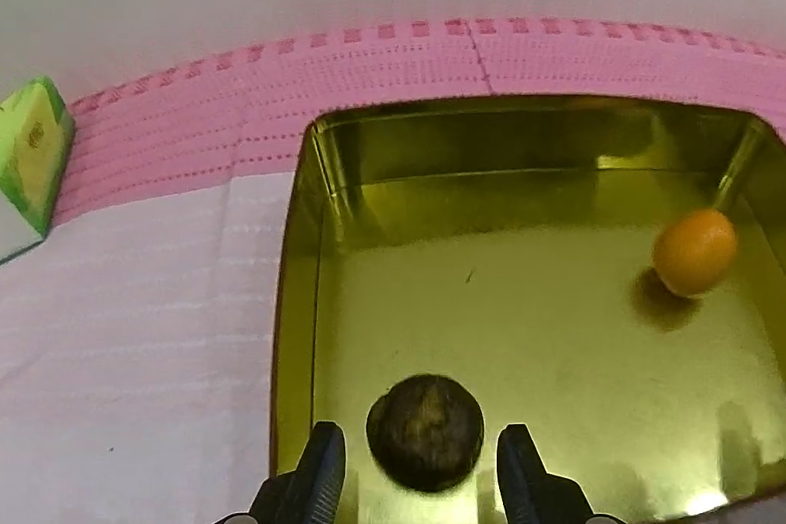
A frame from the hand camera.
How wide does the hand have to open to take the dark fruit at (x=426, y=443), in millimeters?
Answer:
39
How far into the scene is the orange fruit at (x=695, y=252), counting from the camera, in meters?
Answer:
0.17
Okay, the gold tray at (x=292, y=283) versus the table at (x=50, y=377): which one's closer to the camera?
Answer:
gold tray
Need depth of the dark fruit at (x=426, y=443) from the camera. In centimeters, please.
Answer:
14
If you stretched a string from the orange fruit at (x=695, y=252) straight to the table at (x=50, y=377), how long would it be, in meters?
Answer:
0.31
